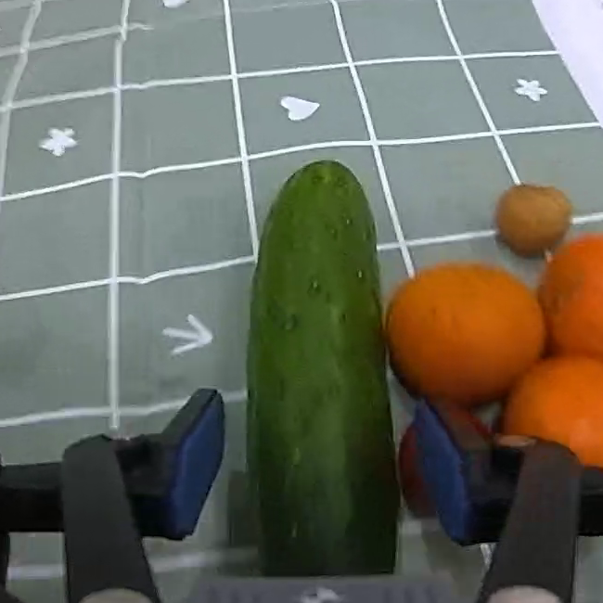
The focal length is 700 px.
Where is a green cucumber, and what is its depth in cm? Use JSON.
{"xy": [324, 481], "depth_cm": 13.9}
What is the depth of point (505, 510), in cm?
9.1
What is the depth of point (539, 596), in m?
0.058
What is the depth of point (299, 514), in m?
0.136
